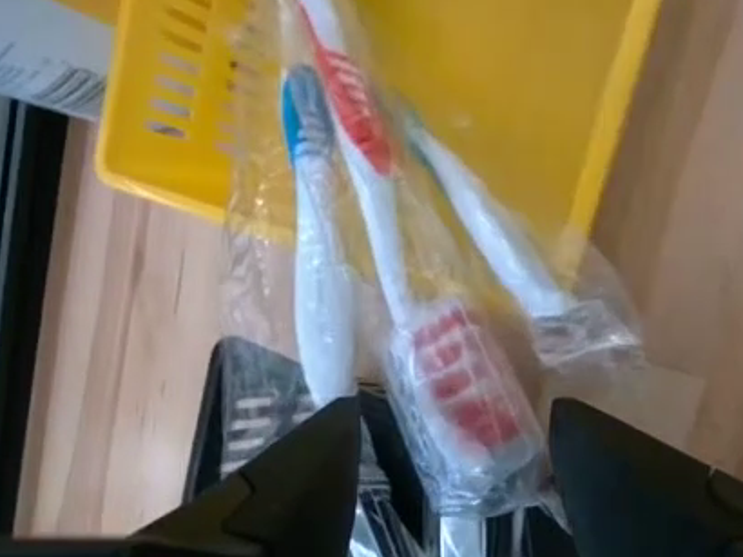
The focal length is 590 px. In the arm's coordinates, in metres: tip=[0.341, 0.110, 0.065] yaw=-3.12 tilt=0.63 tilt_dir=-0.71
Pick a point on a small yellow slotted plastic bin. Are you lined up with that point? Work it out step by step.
Small yellow slotted plastic bin: pixel (515, 66)
Going straight down, the gripper lands at: (558, 403)
Gap right in the picture: about -0.009 m
Gap up in the picture: about 0.100 m
Picture right, in the arm's axes = (cos(yaw), sin(yaw)) = (cos(-3.12), sin(-3.12)) = (-1.000, -0.022)
Picture up, in the arm's axes = (-sin(yaw), cos(yaw)) = (0.022, -1.000)
Move = gap right * picture right + gap up * picture up = -0.009 * (-1.000, -0.022) + 0.100 * (0.022, -1.000) = (0.011, -0.100) m
New position = tip + move = (0.341, 0.110) + (0.011, -0.100) = (0.352, 0.010) m
Distance to move = sqrt(0.011^2 + (-0.100)^2) = 0.101 m
Lined up (within 0.02 m)? 0.101 >= 0.02, so no
